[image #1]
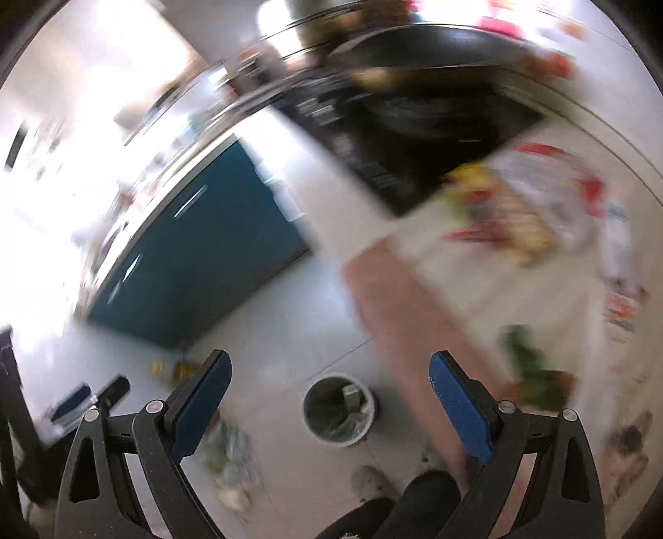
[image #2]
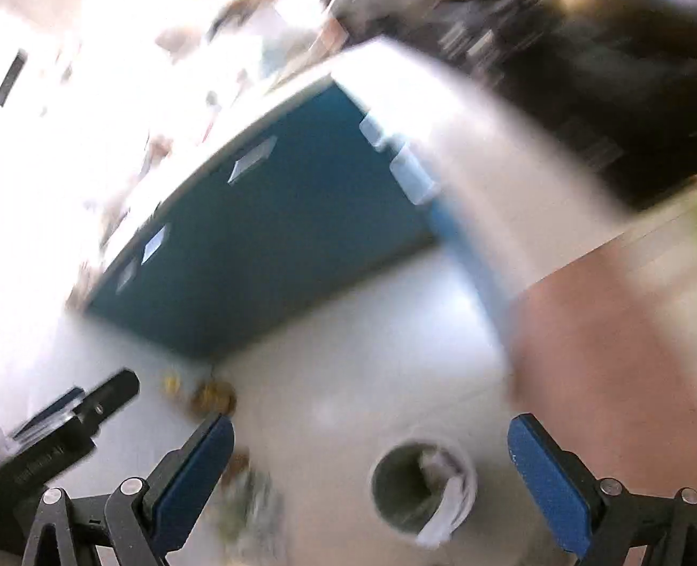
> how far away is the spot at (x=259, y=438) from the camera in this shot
45.6 in
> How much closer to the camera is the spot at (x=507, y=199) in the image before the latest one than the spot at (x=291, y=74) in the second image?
17.1 in
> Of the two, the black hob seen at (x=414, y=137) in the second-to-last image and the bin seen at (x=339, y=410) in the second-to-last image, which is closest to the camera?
the black hob
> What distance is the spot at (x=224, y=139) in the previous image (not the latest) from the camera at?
30.1 in
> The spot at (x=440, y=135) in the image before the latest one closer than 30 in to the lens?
yes
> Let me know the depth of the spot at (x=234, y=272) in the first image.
46.3 in
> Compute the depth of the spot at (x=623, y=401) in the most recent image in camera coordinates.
5.2 in
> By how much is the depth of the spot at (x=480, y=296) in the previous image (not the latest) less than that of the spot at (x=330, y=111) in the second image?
18.2 in
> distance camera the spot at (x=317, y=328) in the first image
46.5 in
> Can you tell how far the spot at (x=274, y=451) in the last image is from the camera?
43.2 in
